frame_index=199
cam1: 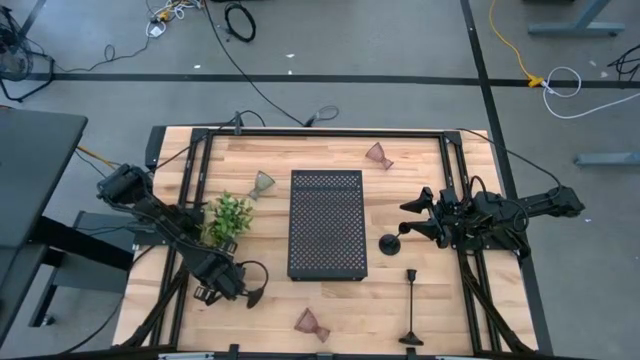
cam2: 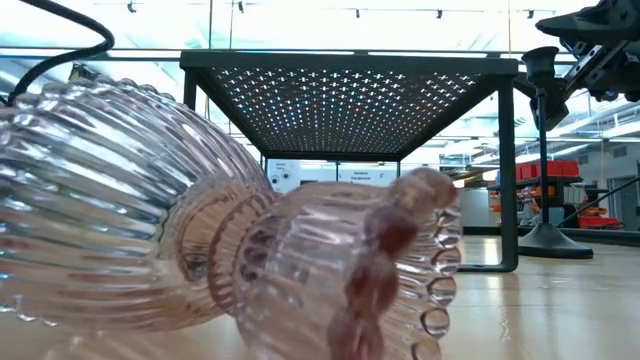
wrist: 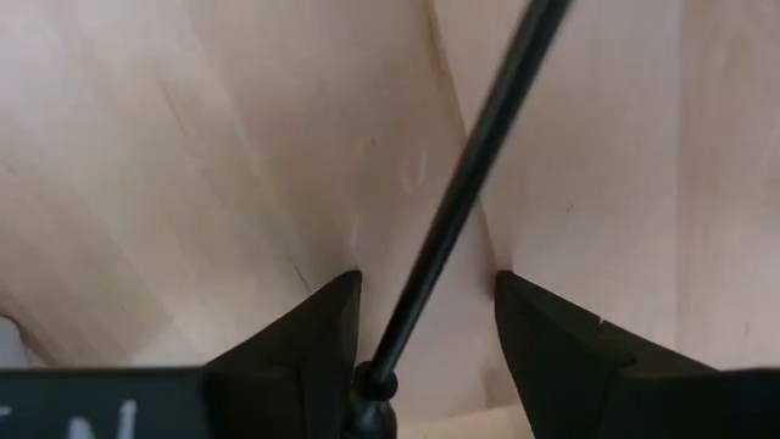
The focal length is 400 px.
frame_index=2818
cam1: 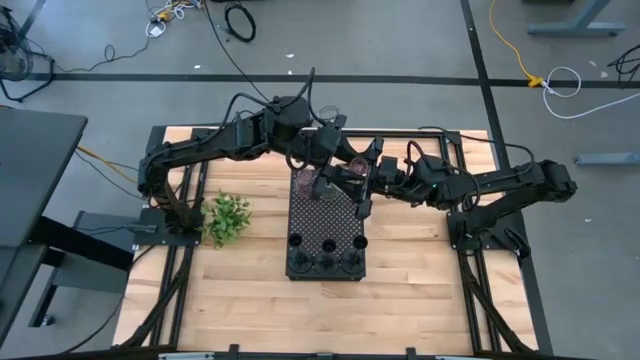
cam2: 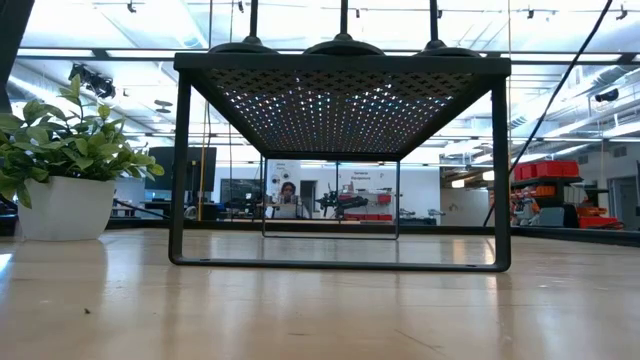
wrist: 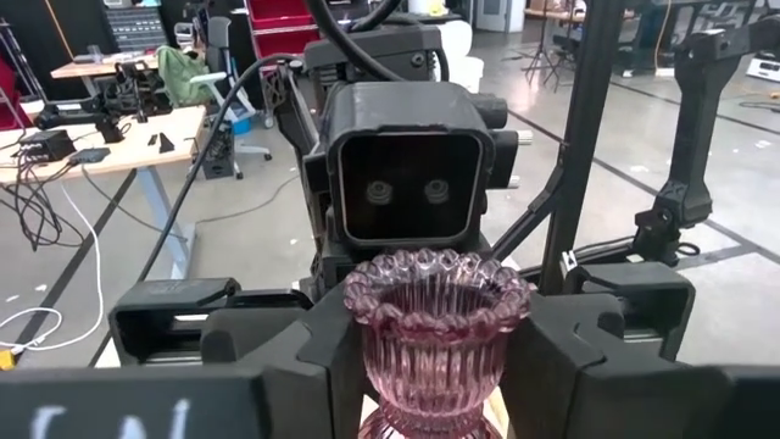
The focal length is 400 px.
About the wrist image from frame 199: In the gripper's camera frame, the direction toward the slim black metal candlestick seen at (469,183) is up.
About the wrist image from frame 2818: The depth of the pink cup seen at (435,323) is 0.077 m.
